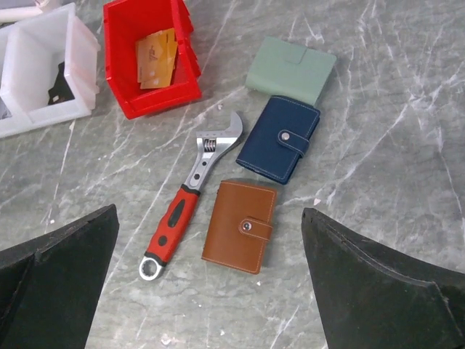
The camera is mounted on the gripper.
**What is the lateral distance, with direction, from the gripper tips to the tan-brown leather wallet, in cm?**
2.8 cm to the right

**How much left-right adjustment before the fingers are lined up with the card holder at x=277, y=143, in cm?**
7.7 cm to the right

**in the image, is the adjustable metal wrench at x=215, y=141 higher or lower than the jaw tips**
higher

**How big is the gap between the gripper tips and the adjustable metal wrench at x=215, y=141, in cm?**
29.6 cm

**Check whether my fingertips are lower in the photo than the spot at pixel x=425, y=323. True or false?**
false

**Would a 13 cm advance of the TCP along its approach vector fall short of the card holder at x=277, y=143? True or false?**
true

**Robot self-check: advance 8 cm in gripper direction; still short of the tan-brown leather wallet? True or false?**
true

